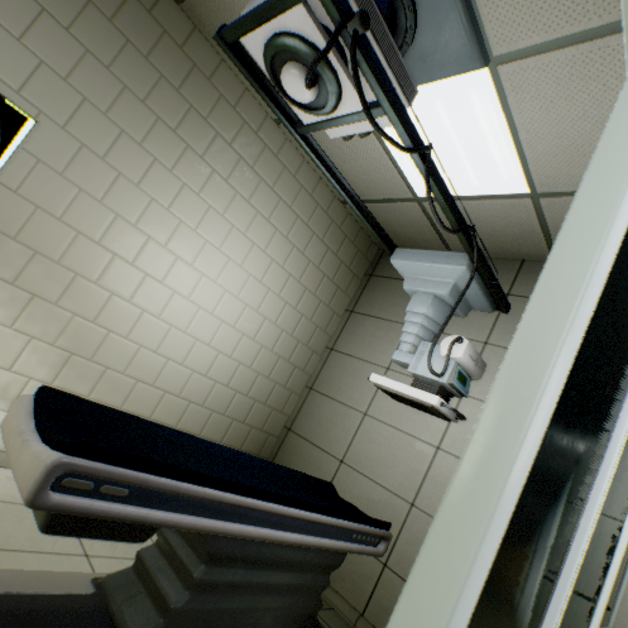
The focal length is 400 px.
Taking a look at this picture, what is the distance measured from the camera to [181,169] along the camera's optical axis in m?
3.27

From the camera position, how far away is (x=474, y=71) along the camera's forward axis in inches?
87.3

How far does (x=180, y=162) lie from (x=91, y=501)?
2633 millimetres

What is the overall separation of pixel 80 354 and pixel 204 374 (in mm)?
963

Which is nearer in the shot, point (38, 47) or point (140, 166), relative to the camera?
point (38, 47)

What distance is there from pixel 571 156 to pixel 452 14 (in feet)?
3.48

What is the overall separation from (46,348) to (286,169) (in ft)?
7.87

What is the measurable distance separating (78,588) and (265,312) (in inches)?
101

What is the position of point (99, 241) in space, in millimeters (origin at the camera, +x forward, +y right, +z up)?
(2991, -1470, 481)

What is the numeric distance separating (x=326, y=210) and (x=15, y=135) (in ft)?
8.13

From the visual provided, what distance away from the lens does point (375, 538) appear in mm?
2370

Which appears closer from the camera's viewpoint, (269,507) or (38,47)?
(269,507)

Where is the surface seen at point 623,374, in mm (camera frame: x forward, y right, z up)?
(955, 789, -155)

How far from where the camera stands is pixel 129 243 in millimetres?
3113

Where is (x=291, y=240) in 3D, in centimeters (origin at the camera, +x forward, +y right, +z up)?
(401, -20, 69)

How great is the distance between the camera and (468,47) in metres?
2.12

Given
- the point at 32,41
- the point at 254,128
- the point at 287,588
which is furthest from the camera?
the point at 254,128

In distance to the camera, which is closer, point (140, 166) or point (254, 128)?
point (140, 166)

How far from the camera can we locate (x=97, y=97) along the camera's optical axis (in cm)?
288

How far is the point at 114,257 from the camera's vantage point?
3.06 meters

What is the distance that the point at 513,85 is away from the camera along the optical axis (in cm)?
222

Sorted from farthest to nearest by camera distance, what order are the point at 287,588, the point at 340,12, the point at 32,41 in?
1. the point at 32,41
2. the point at 287,588
3. the point at 340,12

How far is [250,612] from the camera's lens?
6.14ft
